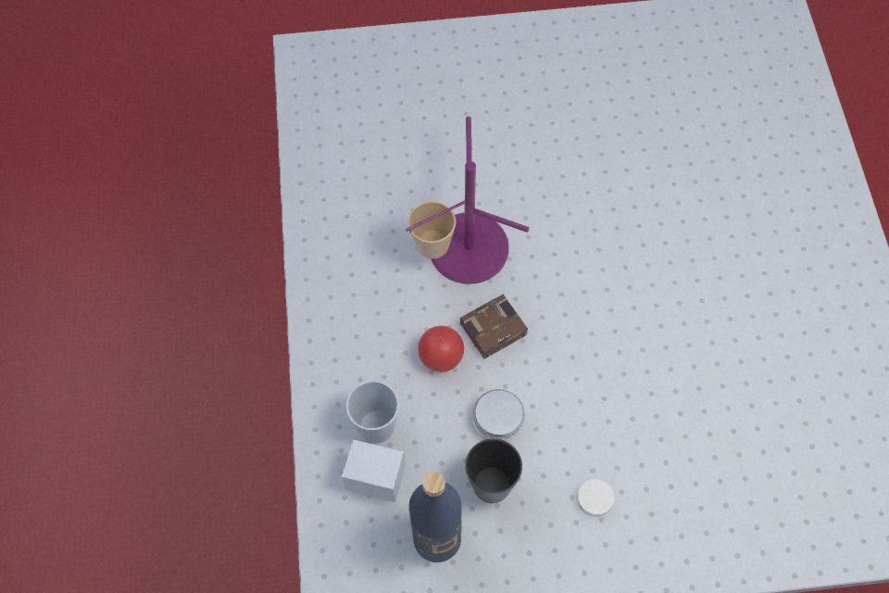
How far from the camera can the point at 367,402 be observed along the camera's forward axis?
1796 mm

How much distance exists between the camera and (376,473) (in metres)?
1.71

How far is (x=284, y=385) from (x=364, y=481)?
120.0 cm

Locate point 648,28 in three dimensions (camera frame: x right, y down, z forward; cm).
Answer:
(41.0, -53.9, 219.3)

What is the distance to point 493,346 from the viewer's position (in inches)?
72.89

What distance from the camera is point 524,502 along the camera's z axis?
5.769 feet

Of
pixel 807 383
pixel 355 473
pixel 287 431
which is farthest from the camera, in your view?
pixel 287 431

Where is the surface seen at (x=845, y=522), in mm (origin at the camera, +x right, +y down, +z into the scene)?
(640, 359, 1739)

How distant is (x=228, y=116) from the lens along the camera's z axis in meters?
3.25

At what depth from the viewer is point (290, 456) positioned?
2.78 m

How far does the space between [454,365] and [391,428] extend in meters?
0.16

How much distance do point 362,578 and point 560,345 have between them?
0.52m

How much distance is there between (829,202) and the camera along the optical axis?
6.580 ft

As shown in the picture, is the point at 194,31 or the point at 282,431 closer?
the point at 282,431

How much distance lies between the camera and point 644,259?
195.6 centimetres

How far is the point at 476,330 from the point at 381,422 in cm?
22.6

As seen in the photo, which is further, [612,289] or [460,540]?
[612,289]

